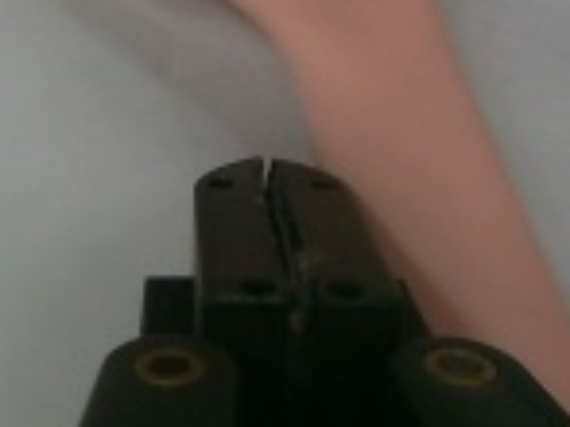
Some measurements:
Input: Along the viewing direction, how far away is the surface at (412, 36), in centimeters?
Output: About 9.7 centimeters.
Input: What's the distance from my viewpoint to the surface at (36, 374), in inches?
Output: About 4.4 inches.
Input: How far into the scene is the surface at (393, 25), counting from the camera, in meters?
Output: About 0.096 meters.
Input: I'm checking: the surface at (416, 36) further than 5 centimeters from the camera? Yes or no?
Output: Yes.
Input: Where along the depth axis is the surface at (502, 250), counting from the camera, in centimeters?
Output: About 9.5 centimeters.
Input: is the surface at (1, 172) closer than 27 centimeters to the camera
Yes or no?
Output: Yes.
